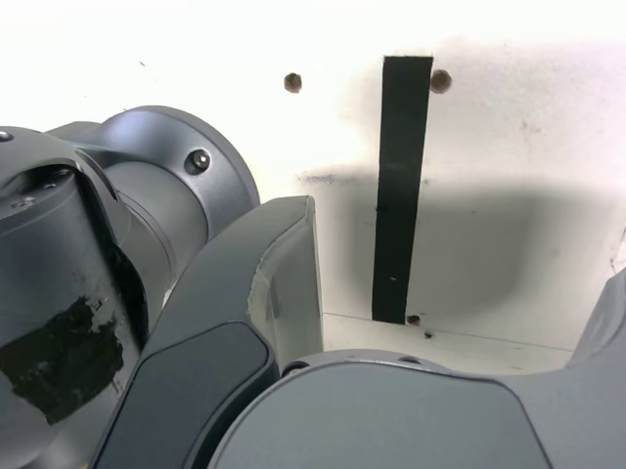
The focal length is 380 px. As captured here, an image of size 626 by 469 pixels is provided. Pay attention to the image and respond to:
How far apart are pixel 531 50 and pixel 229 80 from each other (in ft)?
0.421

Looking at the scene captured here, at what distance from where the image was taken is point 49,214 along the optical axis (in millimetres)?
113

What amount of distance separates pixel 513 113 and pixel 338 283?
0.412 feet

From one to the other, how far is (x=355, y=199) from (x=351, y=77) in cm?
5.9

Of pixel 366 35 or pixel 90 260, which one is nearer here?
pixel 90 260

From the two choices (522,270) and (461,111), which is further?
(522,270)

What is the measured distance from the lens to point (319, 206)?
204mm

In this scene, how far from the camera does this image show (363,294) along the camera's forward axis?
8.97 inches

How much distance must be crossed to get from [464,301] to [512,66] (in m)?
0.122

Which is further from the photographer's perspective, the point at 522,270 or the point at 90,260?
the point at 522,270

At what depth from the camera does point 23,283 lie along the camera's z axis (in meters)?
0.111

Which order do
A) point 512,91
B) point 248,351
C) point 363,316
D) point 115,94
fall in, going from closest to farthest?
point 248,351 → point 512,91 → point 115,94 → point 363,316

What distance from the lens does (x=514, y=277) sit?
0.647 ft

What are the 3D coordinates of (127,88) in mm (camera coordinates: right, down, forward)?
(-94, -76, 195)

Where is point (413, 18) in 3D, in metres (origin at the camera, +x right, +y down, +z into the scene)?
(0.041, -0.086, 0.149)

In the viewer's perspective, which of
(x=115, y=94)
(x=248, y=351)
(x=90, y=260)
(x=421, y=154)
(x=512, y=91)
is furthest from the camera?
(x=115, y=94)

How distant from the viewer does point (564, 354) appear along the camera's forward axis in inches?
8.41

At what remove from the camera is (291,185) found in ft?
0.661

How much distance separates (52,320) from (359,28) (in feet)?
0.510

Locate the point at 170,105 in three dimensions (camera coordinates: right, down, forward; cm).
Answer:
(-7.1, -6.7, 19.4)

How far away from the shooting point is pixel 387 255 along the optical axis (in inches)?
8.23

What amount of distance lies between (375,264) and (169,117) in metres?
0.132

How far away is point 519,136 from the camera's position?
162 mm
